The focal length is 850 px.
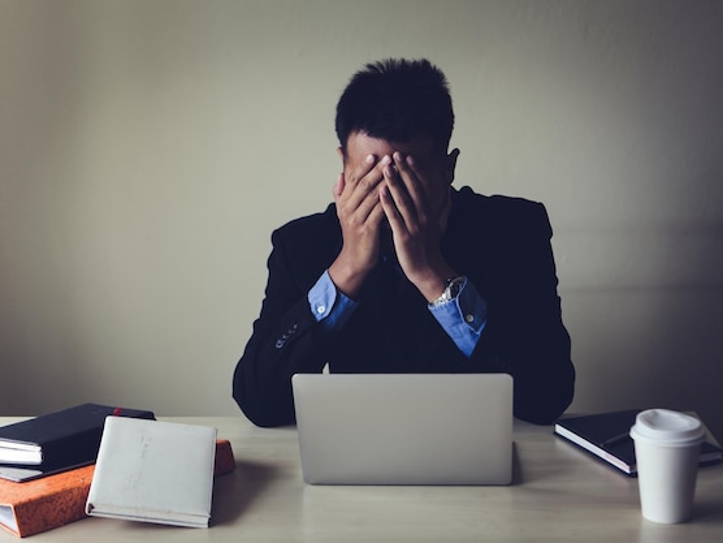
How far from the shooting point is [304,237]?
6.28 feet

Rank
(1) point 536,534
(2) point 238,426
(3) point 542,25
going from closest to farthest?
(1) point 536,534
(2) point 238,426
(3) point 542,25

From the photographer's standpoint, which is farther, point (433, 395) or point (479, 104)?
point (479, 104)

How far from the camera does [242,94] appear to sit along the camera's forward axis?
2.48 m

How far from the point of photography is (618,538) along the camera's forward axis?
1.11 metres

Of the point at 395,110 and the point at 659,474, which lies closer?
the point at 659,474

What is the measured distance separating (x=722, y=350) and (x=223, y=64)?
5.55 ft

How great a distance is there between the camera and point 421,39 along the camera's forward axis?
94.8 inches

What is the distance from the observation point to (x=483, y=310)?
1.63 m

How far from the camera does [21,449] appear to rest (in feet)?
4.20

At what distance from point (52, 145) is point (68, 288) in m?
0.44

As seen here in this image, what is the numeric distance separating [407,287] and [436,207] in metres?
0.19

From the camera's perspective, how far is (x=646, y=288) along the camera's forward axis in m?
2.49

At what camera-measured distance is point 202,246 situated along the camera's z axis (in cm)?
256

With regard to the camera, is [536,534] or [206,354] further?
[206,354]

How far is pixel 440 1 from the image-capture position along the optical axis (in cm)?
239

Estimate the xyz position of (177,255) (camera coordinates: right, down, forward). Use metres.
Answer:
(-0.56, -0.05, 2.57)

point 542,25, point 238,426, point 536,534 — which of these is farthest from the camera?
point 542,25

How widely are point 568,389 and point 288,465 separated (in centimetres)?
58

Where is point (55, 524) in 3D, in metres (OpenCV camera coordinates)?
(-0.42, 0.35, 1.17)

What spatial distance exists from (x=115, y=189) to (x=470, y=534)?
5.83 ft

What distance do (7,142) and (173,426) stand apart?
62.2 inches

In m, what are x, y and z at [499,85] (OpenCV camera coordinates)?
(0.39, -0.53, 2.42)
